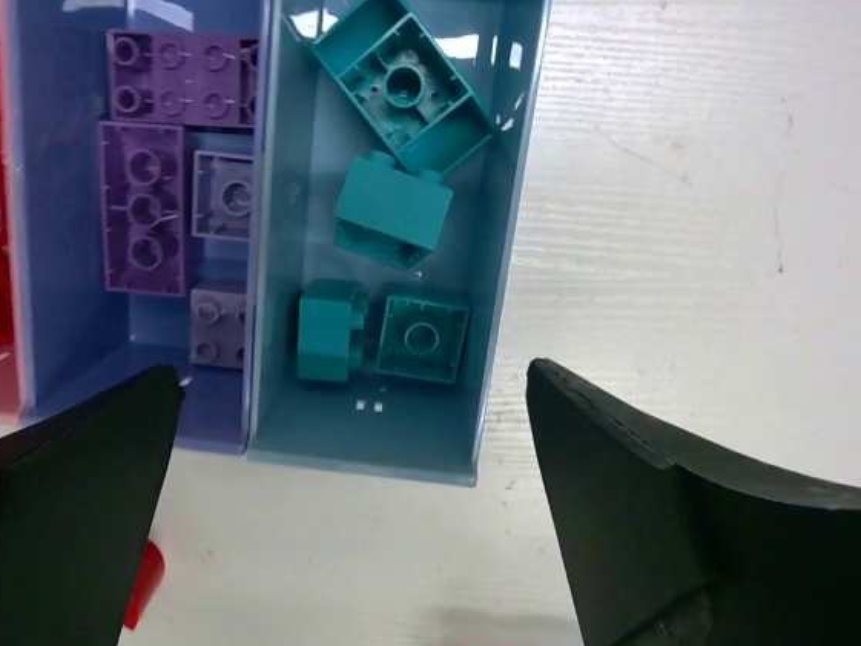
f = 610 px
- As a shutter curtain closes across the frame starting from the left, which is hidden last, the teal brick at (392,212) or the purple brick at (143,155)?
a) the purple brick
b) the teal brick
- b)
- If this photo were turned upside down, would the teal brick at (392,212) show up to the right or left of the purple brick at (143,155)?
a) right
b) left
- b)
